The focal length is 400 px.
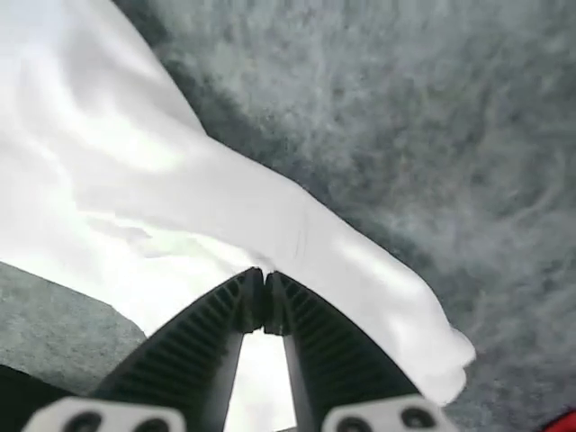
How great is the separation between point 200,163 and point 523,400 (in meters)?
0.21

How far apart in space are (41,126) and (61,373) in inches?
7.14

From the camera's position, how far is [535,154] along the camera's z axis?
0.12m

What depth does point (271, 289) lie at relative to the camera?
0.408 feet

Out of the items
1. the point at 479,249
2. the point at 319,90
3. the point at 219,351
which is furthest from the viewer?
the point at 479,249

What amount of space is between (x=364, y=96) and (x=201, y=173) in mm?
55

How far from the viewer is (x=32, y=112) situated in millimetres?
125

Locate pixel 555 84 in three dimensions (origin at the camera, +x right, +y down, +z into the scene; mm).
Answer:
(71, -36, 111)

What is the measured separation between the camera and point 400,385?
8.4 cm

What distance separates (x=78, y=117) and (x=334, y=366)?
103 mm

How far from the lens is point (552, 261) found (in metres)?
0.15

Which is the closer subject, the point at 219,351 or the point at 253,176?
the point at 219,351

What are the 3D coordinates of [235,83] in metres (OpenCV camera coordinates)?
(-0.018, -0.039, 0.120)

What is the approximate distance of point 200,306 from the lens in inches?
4.24

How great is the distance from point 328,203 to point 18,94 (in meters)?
0.10

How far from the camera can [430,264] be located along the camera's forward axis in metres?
0.16

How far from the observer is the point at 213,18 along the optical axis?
0.11 m

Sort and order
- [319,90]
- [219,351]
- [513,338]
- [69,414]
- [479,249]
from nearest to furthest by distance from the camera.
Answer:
1. [69,414]
2. [219,351]
3. [319,90]
4. [479,249]
5. [513,338]

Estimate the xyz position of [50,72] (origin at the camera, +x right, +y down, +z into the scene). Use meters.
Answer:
(-0.070, -0.041, 0.115)

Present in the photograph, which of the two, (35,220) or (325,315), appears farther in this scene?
(35,220)

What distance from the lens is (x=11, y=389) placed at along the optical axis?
9.83 inches

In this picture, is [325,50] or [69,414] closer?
[69,414]

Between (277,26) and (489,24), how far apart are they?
0.05 meters
